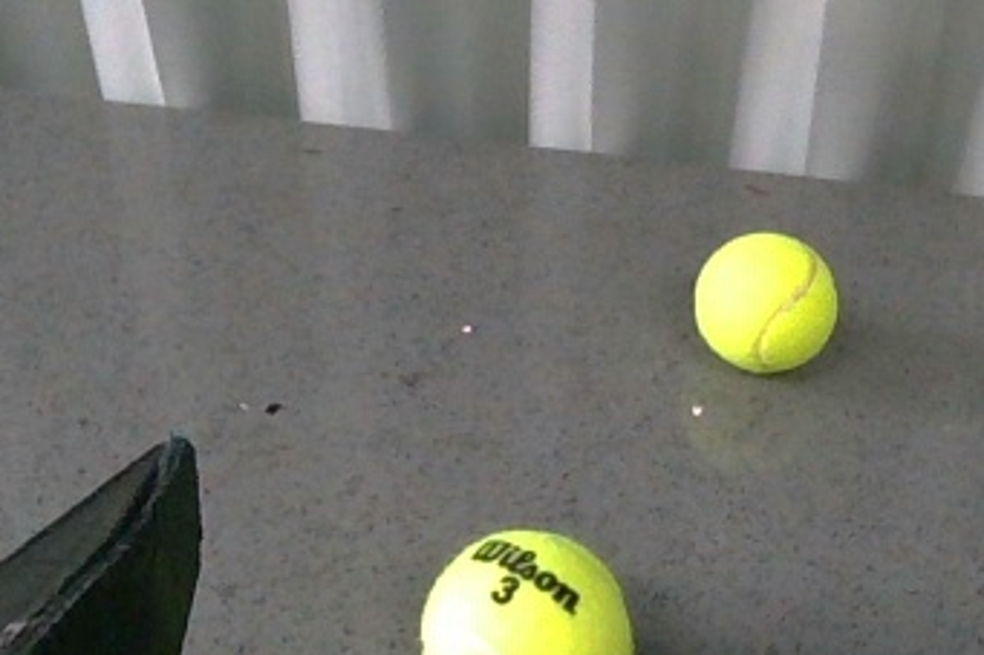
the ball located at (529, 636) left or right of hand: Left
remaining stroke from fingertips to the ball located at (529, 636): 0.17 m
the ball located at (529, 636) up/down from approach axis (gripper frame): 0.21 m down
